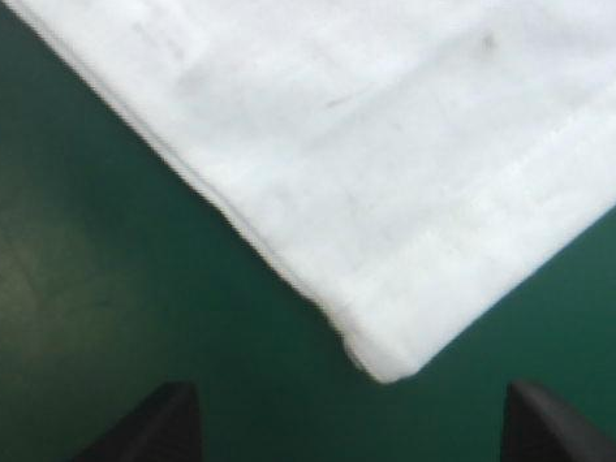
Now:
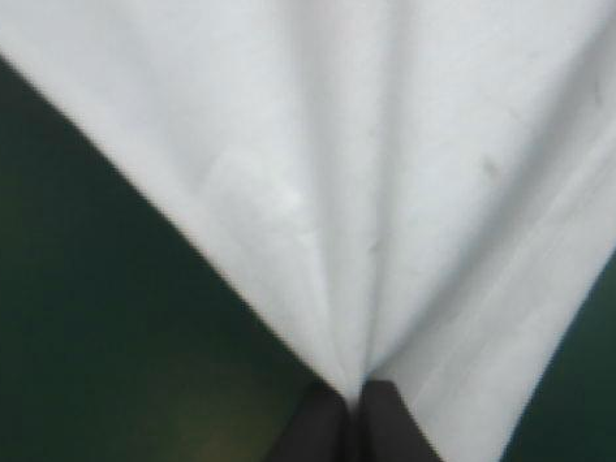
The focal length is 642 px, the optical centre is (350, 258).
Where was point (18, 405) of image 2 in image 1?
out of view
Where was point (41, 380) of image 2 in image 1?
out of view
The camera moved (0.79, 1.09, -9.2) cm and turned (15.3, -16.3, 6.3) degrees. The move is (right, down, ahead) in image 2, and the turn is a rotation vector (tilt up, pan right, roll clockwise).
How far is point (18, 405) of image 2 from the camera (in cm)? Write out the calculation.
Same point in image 1: out of view, so can't triangulate
Depth ≈ 25.6 cm
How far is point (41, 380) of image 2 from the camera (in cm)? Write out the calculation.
Same point in image 1: out of view, so can't triangulate
Depth ≈ 25.4 cm
